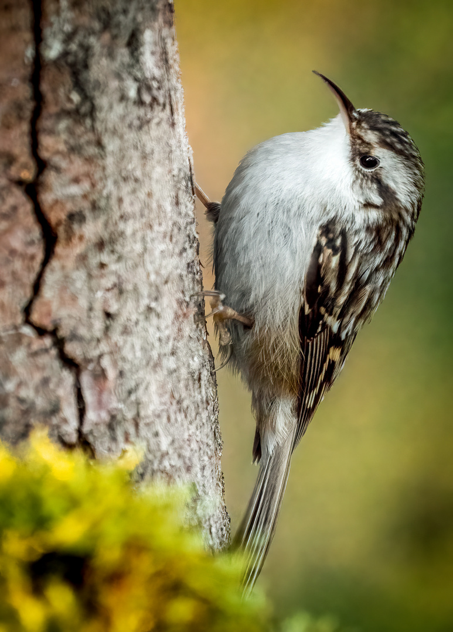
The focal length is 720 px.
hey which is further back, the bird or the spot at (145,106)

The bird.

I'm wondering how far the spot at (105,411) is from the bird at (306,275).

Around 6.5cm.

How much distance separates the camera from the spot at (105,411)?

Around 10.9cm.

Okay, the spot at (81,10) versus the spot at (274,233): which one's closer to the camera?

The spot at (81,10).

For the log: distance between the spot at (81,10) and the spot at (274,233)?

Around 6.3cm.

